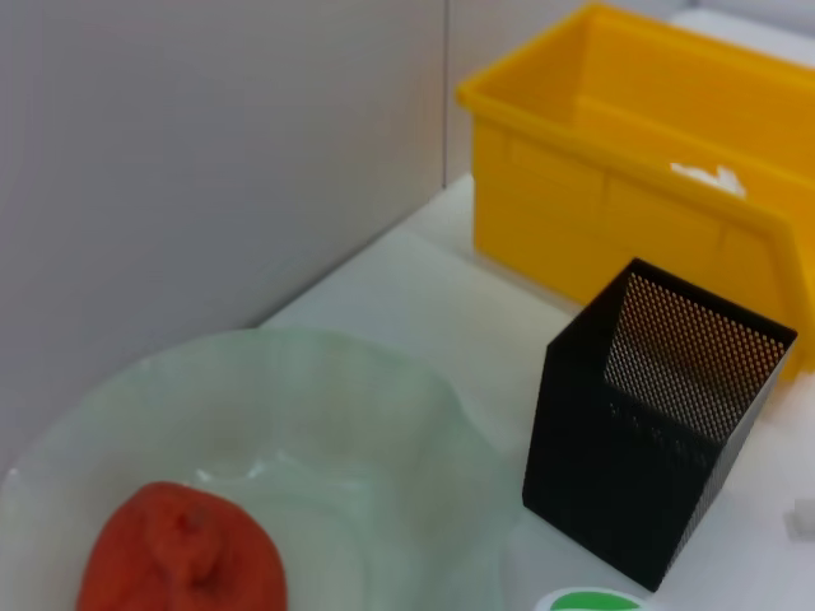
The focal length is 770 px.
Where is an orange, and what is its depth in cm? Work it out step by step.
Pixel: (180, 560)
Edges: (94, 546), (274, 546)
Apparent size = 274 - 94 = 180 px
Physical size ≈ 7.1 cm
Depth = focal length · physical size / apparent size = 770 · 7.1 / 180 = 30.4 cm
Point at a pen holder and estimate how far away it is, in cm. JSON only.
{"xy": [656, 433], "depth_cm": 29.0}
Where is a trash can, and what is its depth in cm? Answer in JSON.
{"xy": [637, 164], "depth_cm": 38.2}
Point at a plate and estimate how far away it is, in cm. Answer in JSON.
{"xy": [330, 419], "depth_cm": 39.0}
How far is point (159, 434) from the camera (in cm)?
37.1
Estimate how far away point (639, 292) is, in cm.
34.9
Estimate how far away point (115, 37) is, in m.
0.314
